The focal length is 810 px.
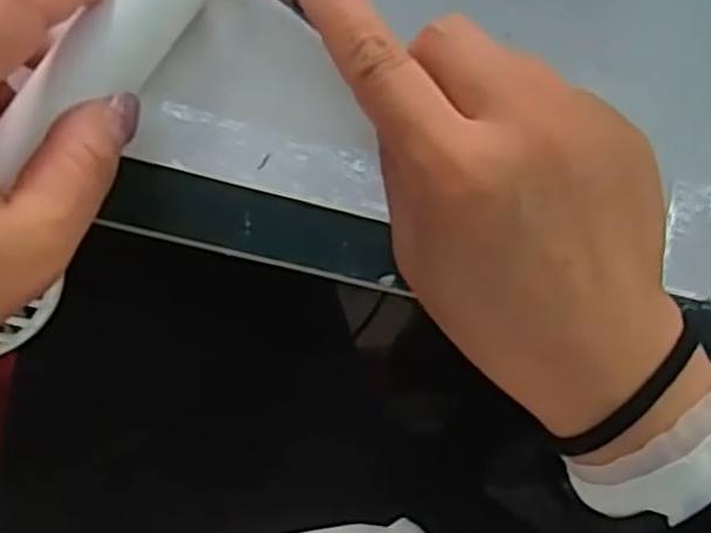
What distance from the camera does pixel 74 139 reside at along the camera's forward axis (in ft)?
0.843

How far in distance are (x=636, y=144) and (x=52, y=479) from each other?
251 mm

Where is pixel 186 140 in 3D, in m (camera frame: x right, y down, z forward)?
(-0.052, -0.039, 0.287)

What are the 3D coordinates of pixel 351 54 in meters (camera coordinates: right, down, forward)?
(0.001, -0.058, 0.237)

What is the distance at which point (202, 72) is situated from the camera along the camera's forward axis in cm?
29.0

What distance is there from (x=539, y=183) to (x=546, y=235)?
0.014 meters

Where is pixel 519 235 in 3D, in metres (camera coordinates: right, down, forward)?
(0.045, -0.008, 0.217)

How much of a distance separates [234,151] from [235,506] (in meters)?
0.161

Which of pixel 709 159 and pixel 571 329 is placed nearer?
pixel 571 329

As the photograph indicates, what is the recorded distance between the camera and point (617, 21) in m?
0.283

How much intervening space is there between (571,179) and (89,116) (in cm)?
14.2

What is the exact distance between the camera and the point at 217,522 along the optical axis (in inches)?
14.19

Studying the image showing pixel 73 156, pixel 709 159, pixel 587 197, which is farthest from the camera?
pixel 709 159

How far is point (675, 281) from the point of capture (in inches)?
11.01

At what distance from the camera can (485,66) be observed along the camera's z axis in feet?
0.755

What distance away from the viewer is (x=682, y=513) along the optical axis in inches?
8.87

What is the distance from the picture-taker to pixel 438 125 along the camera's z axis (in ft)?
0.718

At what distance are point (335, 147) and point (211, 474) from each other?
156 mm

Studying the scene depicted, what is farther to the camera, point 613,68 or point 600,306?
point 613,68

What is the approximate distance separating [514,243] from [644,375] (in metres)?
0.055

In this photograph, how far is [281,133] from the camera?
0.292m

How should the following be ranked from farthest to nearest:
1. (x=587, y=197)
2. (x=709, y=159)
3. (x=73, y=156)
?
(x=709, y=159) > (x=73, y=156) > (x=587, y=197)

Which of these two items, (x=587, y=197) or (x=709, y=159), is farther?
(x=709, y=159)
